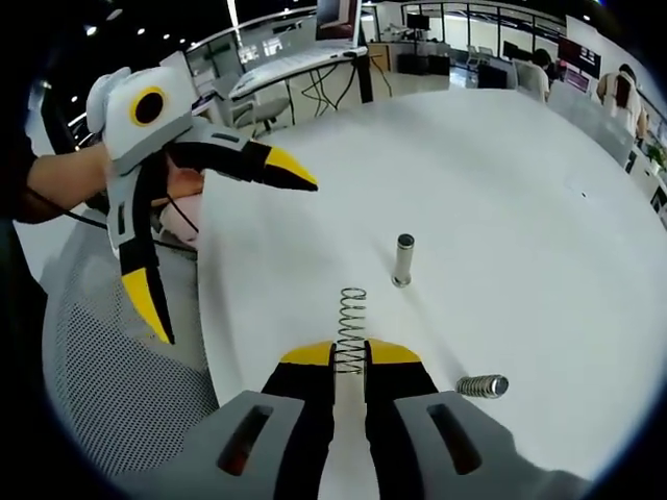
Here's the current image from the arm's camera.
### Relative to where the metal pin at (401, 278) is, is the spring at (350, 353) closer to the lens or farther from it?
closer

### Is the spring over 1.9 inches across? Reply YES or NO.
NO

